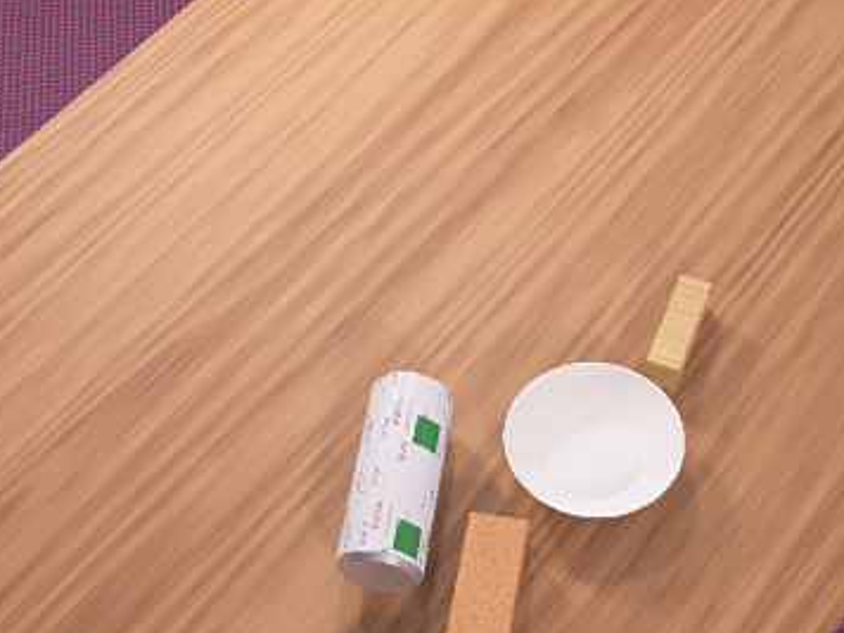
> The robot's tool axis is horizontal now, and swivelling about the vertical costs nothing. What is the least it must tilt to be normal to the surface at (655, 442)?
52°
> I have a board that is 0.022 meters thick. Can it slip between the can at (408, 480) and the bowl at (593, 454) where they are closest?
Yes
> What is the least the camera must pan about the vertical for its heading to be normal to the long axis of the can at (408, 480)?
81°
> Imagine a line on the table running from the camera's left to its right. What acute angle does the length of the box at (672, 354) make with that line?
67°
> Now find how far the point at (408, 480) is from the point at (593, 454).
0.132 meters
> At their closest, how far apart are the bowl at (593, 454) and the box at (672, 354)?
0.013 meters
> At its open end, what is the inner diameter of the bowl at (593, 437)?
0.111 meters
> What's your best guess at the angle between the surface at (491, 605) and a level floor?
0°
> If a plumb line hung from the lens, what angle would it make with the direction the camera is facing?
36°
